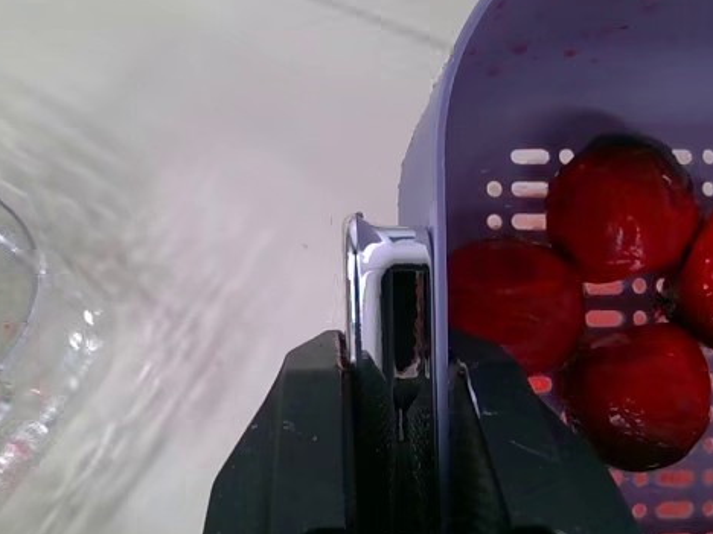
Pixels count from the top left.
Query: What is the distance between the surface at column 640, row 448 and the surface at column 524, row 151, measured point to point?
Result: roughly 6.5 cm
Query: What is the distance between the surface at column 651, row 405 and the surface at column 102, row 113, measured point to point?
Result: roughly 29.2 cm
Query: What is the distance between the surface at column 52, row 472 and the surface at column 326, row 17, measured point to point?
Result: roughly 25.7 cm
Query: Can you see whether the surface at column 303, row 365 or the surface at column 640, row 448 is farther from the camera?
Result: the surface at column 640, row 448
Query: How much further away from here is the surface at column 102, row 113 than the surface at column 651, row 405?
Result: roughly 19.4 cm
